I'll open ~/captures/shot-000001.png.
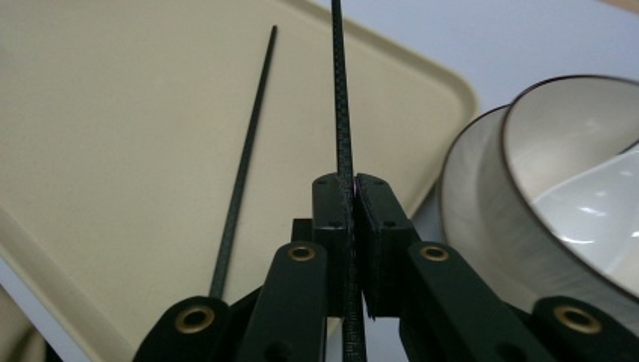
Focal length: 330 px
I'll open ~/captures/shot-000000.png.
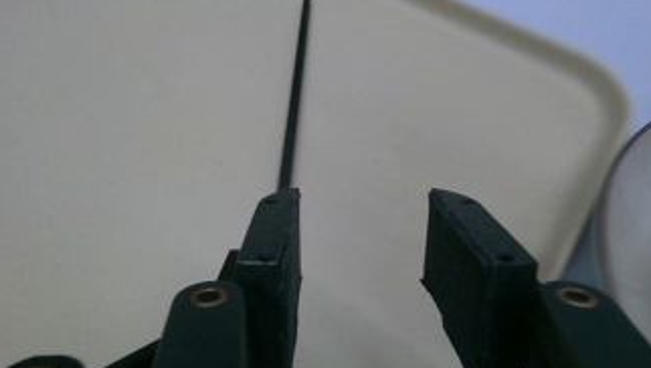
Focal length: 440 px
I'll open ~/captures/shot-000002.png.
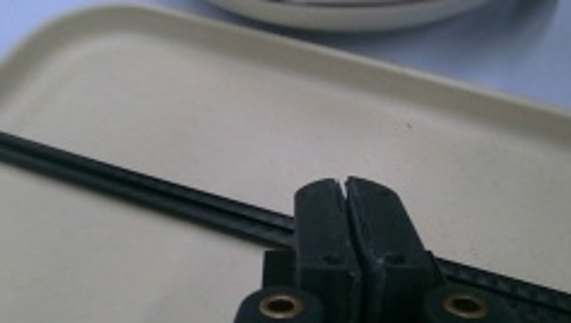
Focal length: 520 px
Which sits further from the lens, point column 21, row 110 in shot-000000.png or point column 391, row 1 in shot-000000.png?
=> Point column 391, row 1 in shot-000000.png is further.
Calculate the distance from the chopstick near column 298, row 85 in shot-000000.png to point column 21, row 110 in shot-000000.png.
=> Approximately 127 mm.
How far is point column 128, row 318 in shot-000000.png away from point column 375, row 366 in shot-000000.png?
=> 84 mm
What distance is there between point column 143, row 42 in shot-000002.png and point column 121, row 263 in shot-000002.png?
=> They're about 95 mm apart.
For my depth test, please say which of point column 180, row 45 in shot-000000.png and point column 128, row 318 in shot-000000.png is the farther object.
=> Point column 180, row 45 in shot-000000.png is the more distant one.
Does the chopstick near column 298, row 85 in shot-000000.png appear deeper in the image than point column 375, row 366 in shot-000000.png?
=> yes
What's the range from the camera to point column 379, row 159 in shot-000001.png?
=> Around 204 mm.
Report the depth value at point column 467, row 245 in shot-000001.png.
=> 152 mm or so.
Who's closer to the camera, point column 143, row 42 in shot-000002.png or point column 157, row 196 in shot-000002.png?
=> Point column 157, row 196 in shot-000002.png sits closer.
